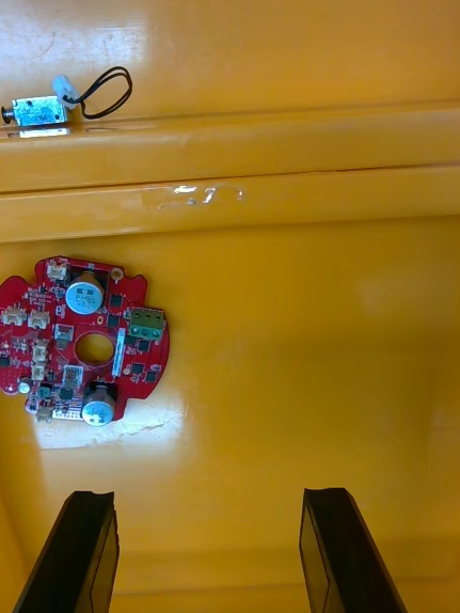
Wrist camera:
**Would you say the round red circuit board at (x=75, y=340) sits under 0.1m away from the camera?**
nope

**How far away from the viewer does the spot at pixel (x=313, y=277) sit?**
It's 0.207m away.

